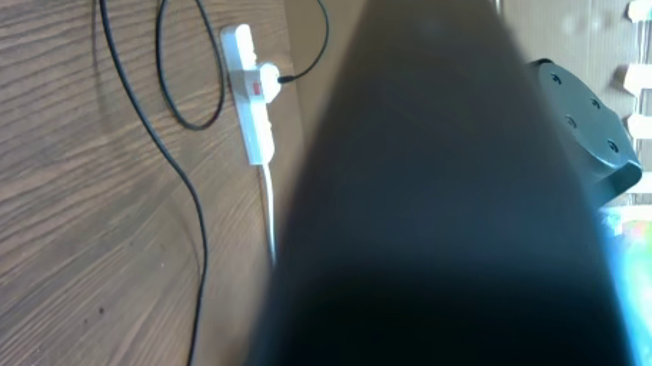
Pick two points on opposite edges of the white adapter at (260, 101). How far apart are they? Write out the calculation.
Actual size ≈ 20.3 cm
Opposite edges: (241, 24), (273, 153)
Size in the image = sqrt((273 - 241)^2 + (153 - 24)^2) = 133 px
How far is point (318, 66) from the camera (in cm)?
102.1
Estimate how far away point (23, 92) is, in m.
0.30
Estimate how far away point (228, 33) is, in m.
0.63
